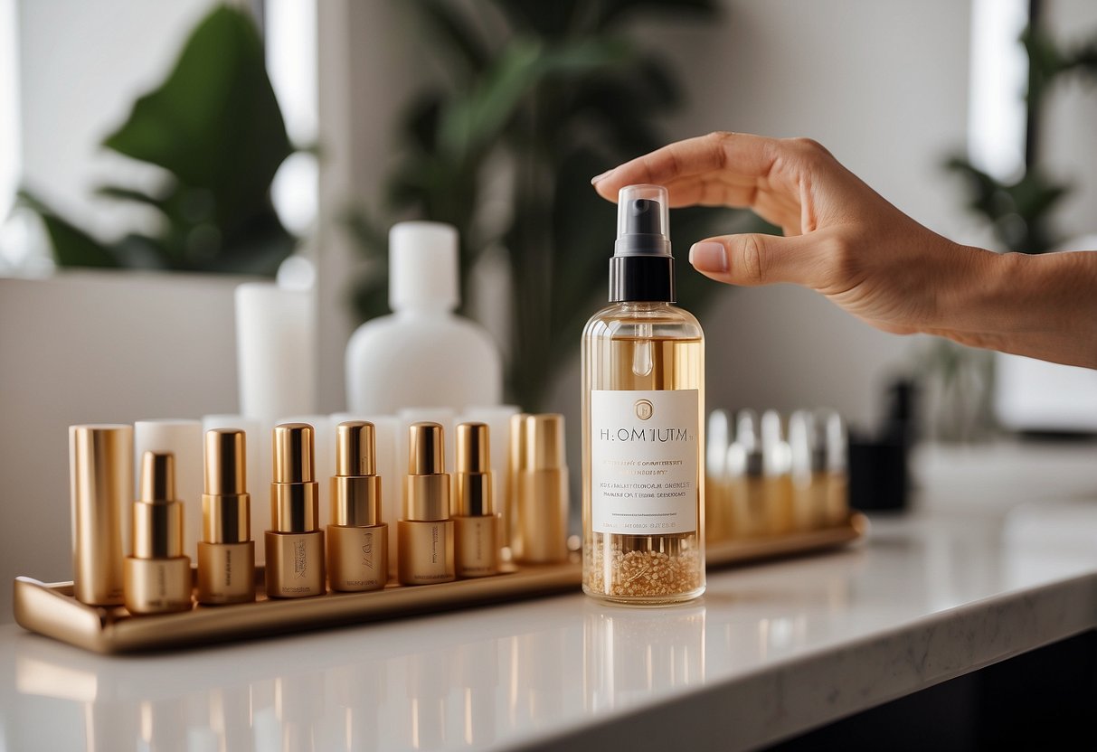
- How much distance separates the camera from the black lid? Round it. Tell me briefly.
- Its depth is about 22 inches.
- Before I pick it up, is the black lid wider than 0.4 inches? (Y/N)
- Y
